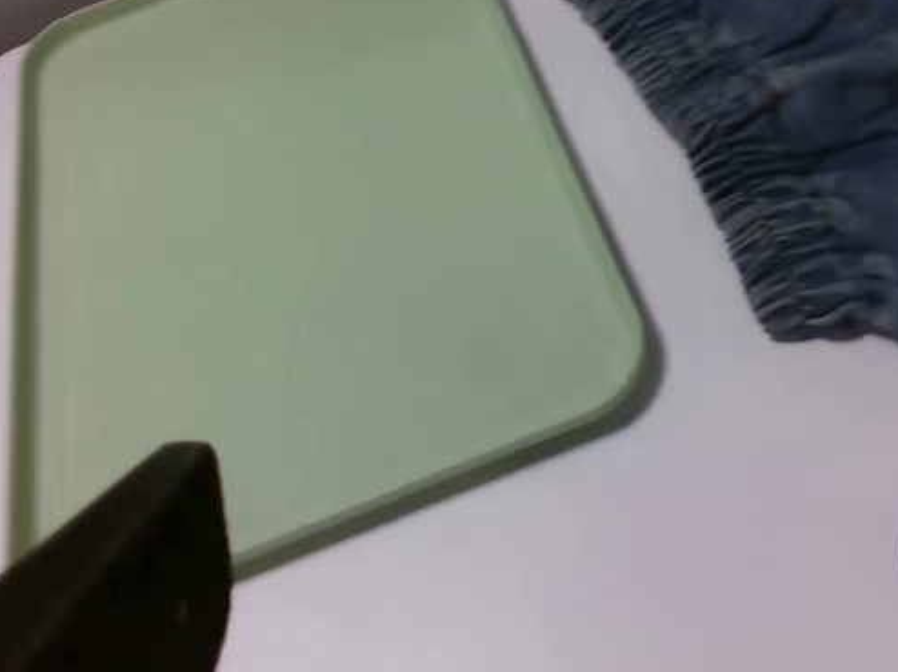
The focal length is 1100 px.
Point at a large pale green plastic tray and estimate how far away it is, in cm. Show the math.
Pixel: (315, 253)
Endpoints: (17, 350), (558, 137)
Apparent size = sqrt((558 - 17)^2 + (350 - 137)^2) = 581 px
Physical size: about 26.0 cm
Depth = focal length * physical size / apparent size = 1100 * 26.0 / 581 = 49.2 cm
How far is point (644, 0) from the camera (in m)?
0.535
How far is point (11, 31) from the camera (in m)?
0.683
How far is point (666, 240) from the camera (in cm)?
45.6
